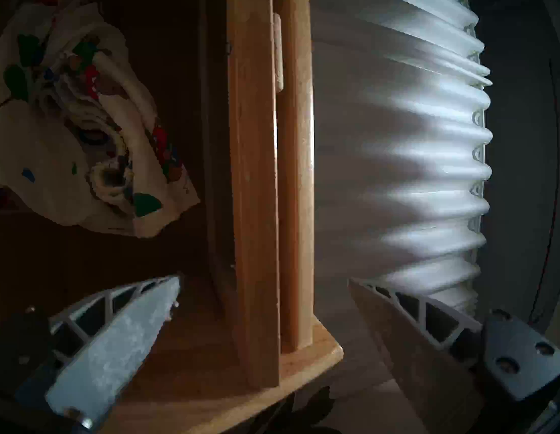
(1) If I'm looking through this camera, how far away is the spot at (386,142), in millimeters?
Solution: 1201 mm
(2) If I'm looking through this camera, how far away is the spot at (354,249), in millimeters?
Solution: 1226 mm
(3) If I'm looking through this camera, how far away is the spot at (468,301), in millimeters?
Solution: 1616 mm
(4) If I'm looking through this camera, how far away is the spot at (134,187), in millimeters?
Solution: 148 mm
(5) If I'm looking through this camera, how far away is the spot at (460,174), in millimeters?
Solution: 1411 mm
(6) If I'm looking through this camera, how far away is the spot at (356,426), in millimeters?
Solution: 1195 mm
